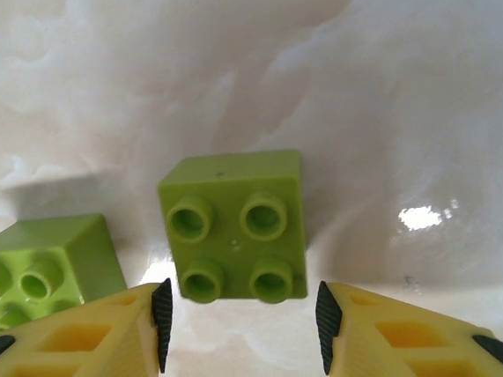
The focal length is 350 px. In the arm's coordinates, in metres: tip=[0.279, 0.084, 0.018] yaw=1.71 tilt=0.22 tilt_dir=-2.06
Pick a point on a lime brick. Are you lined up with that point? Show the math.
Lime brick: pixel (233, 218)
Going straight down, the gripper lands at: (250, 274)
Error right in the picture ≈ -0.001 m
Error up in the picture ≈ 0.027 m
Picture right, in the arm's axes = (cos(yaw), sin(yaw)) = (cos(1.71), sin(1.71)) = (-0.139, 0.990)
Picture up, in the arm's axes = (-sin(yaw), cos(yaw)) = (-0.990, -0.139)
Move = error right × picture right + error up × picture up = -0.001 × (-0.139, 0.990) + 0.027 × (-0.990, -0.139) = (-0.027, -0.005) m
Target = tip + move = (0.279, 0.084) + (-0.027, -0.005) = (0.252, 0.079) m
Length of the move = √((-0.027)² + (-0.005)²) = 0.027 m
Lined up (within 0.02 m)? 0.027 ≥ 0.02, so no
